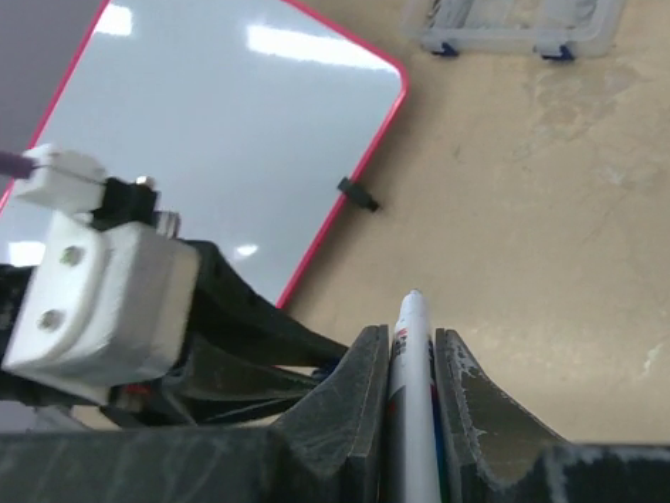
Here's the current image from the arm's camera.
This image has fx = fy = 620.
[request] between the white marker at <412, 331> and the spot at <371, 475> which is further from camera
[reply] The white marker at <412, 331> is the more distant one.
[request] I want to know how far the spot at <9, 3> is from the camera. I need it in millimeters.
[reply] Roughly 773 mm.
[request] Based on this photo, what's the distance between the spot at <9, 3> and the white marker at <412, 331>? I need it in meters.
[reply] It comes to 0.812 m.
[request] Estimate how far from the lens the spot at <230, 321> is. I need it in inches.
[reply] The spot at <230, 321> sits about 10.7 in away.
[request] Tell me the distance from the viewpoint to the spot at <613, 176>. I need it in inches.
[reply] Roughly 16.6 in.
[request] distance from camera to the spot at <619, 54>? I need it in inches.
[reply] The camera is 17.4 in from the spot at <619, 54>.
